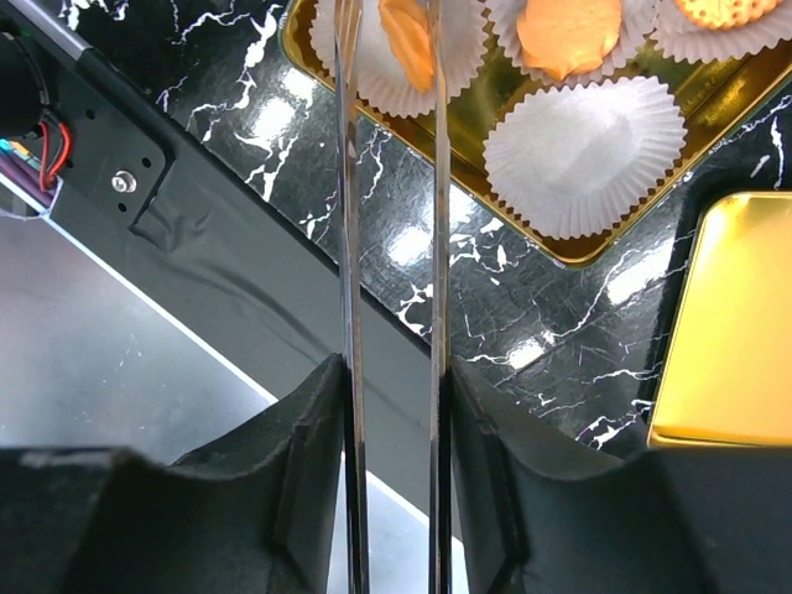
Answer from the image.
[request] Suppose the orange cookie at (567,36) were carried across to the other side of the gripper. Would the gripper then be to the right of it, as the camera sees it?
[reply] yes
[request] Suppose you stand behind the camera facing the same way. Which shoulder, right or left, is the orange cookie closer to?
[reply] right
